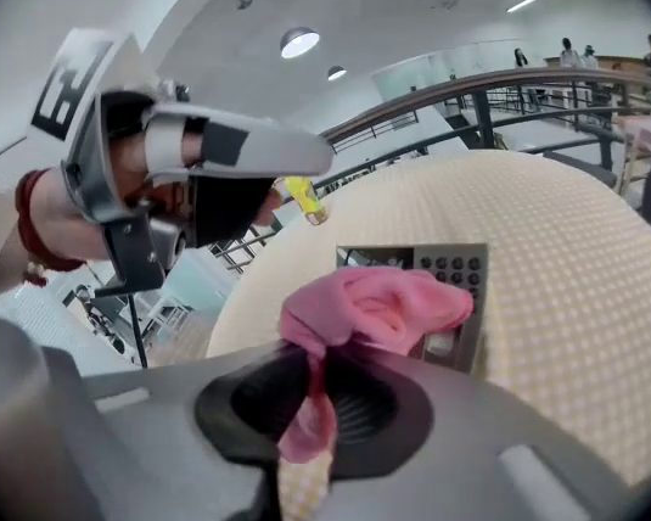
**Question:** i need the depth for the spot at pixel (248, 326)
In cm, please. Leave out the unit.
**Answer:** 43.2

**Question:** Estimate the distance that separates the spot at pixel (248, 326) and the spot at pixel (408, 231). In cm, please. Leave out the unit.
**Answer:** 44.6

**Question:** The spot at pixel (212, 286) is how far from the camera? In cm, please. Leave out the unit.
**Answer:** 170.9

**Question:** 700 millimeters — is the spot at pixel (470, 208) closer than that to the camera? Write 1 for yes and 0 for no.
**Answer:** 1

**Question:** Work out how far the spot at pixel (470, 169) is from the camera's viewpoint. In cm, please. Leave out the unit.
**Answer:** 43.0

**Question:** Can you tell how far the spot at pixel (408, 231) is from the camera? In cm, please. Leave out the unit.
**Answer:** 39.3

